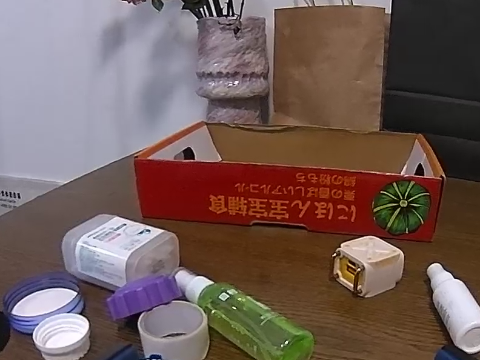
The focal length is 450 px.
- After releasing the green bottle @ (257,326), which way in the camera image should the wrist move to get to the purple cap @ (143,290), left or right?
- Left.
- When the white spray bottle @ (460,308) is dragged toward the photo's centre, which side of it trails, left or right?
- Right.
- If the arm adds an item to the right end of the row formed by the beige cube @ (369,265) and the white spray bottle @ (460,308), which one does it go next to, the white spray bottle @ (460,308) or the beige cube @ (369,265)?
- The white spray bottle.
- If the photo were rotated a quarter turn clockwise, would the blue-rimmed lid @ (43,299) end up nearer the bottom or top?
- Top.
- If a card slides sideways across the lens and the beige cube @ (369,265) is still visible after the green bottle @ (257,326) is hidden, which side did the card come from, right or left?
- Left.
